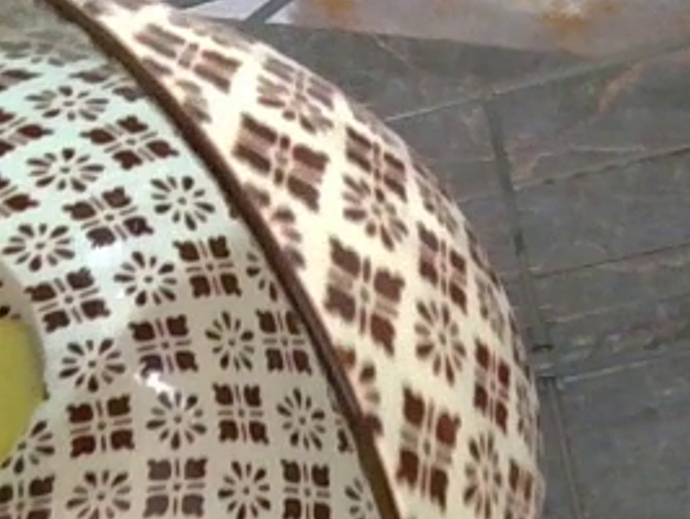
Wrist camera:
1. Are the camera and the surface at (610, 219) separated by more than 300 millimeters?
yes
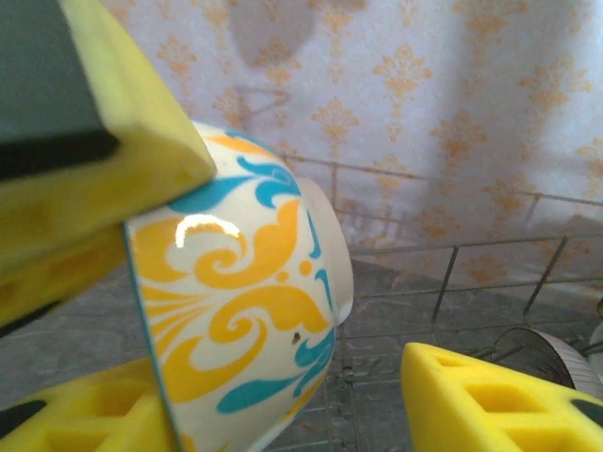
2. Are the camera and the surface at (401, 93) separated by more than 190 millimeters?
yes
